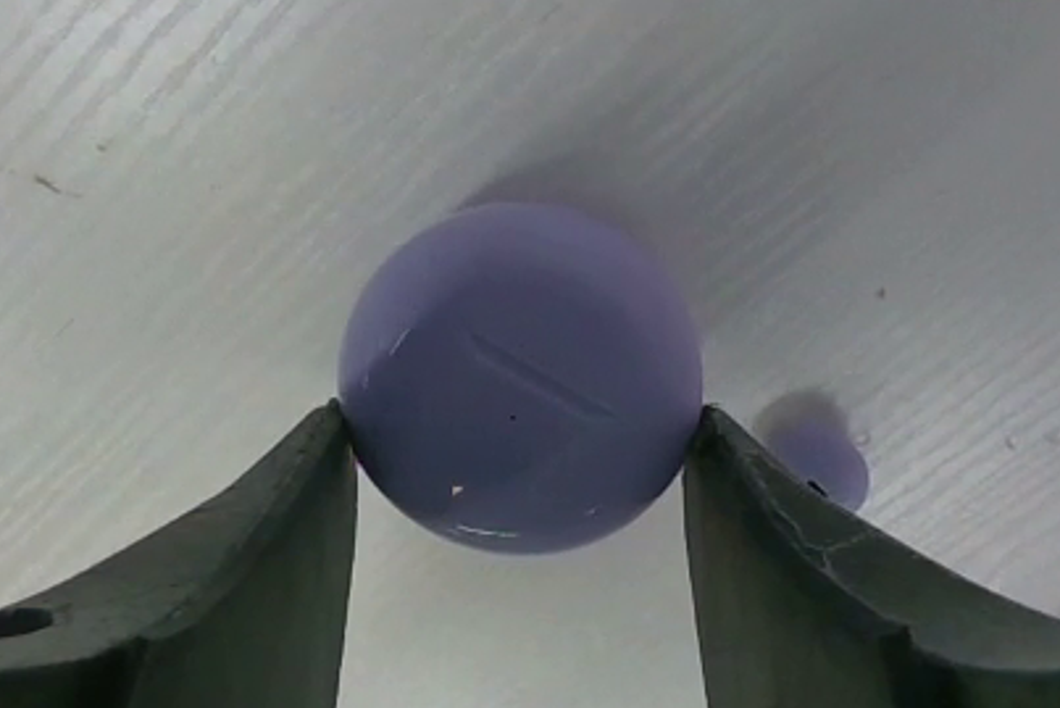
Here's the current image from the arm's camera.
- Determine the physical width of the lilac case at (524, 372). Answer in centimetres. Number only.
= 5.0
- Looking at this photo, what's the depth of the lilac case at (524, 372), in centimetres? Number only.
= 13.6
